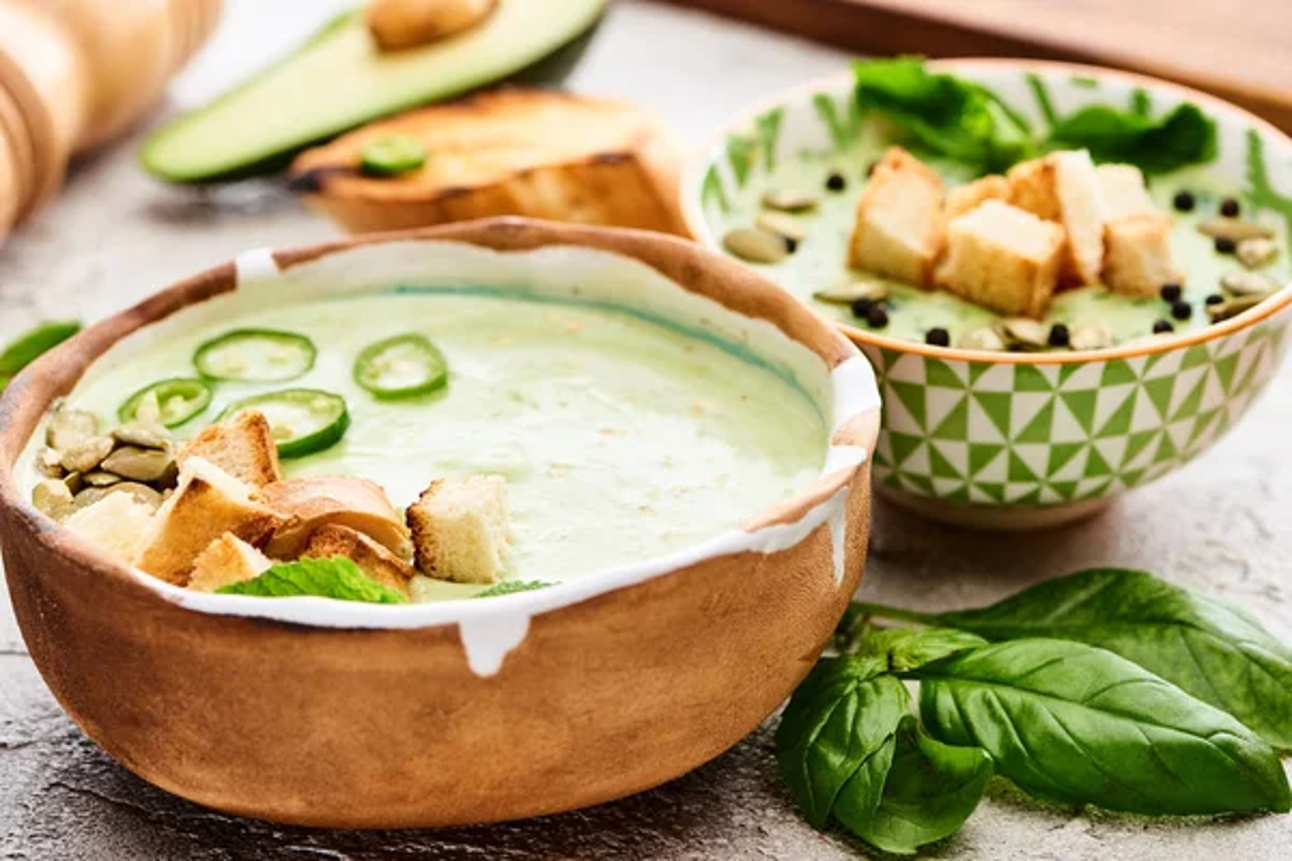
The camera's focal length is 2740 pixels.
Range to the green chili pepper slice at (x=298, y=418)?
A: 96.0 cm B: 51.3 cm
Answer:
B: 51.3 cm
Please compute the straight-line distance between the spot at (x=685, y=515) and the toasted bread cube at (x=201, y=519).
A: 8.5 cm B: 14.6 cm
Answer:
A: 8.5 cm
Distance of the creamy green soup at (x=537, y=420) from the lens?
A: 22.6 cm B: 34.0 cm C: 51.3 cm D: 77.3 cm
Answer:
C: 51.3 cm
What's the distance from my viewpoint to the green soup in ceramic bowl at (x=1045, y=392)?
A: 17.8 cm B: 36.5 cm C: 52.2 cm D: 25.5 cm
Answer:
C: 52.2 cm
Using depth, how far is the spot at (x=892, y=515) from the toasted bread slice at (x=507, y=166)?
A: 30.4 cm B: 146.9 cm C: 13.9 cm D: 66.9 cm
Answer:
C: 13.9 cm
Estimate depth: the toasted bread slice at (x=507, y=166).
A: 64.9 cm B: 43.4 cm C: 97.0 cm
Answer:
A: 64.9 cm
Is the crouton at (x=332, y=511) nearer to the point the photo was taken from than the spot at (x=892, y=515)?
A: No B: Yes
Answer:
B: Yes
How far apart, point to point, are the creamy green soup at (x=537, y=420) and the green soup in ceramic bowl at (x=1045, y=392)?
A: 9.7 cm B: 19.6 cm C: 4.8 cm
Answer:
A: 9.7 cm
